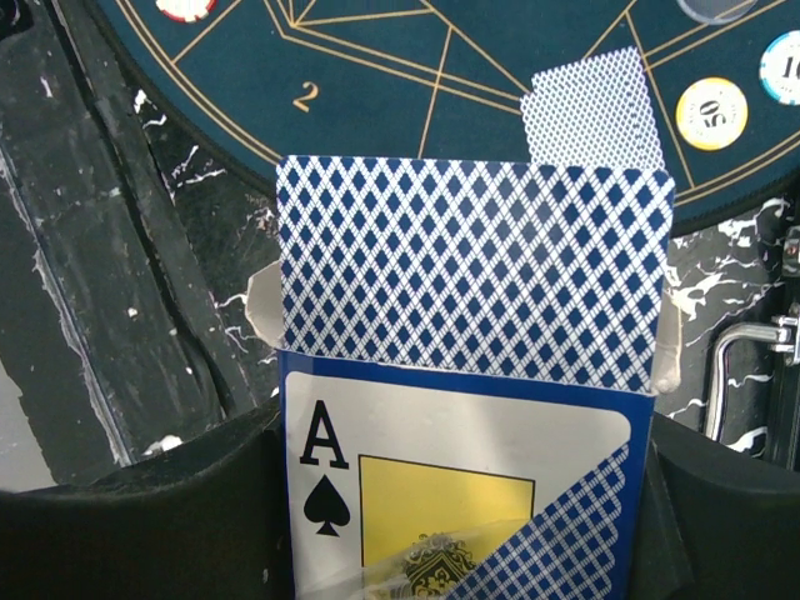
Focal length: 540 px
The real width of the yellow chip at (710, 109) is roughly 4.0 cm.
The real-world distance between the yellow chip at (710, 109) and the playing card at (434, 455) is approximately 29.8 cm.
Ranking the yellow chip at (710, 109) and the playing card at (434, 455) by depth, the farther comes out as the yellow chip.
